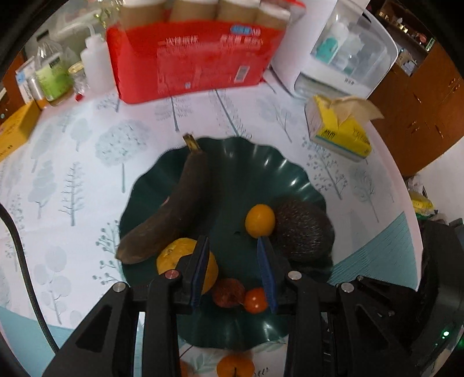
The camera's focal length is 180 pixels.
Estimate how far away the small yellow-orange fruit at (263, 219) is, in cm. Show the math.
Actual size ≈ 3.2 cm
Edge pixels: (244, 224), (275, 217)
Apparent size = √((275 - 244)² + (224 - 217)²) = 32 px
Distance = focal length · actual size / apparent size = 180 · 3.2 / 32 = 18.0 cm
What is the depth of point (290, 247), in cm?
16.1
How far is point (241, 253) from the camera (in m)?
0.18
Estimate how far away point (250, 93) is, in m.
0.30
